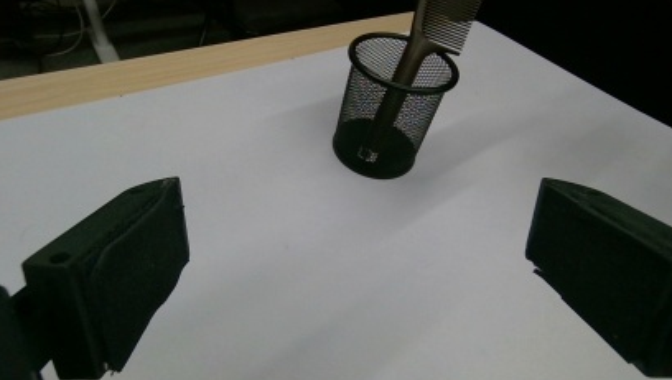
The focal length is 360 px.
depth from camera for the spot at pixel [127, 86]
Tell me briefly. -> 390mm or so.
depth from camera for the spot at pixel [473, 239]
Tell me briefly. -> 303mm or so.
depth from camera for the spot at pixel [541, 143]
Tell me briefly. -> 415mm or so.
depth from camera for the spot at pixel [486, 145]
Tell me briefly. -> 396mm or so.
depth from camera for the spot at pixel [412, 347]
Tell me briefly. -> 233mm or so.
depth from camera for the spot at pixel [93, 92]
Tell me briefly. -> 374mm or so.
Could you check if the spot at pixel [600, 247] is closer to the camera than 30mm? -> Nope
